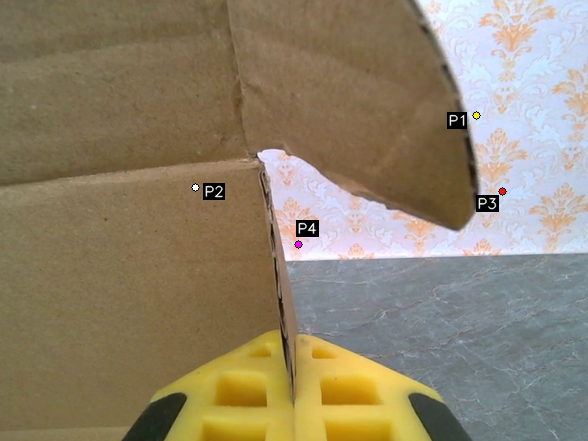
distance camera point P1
34.5 cm
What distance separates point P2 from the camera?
8.5 cm
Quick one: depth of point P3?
37.5 cm
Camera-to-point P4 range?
43.0 cm
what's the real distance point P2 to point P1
34.0 cm
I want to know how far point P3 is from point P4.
22.8 cm
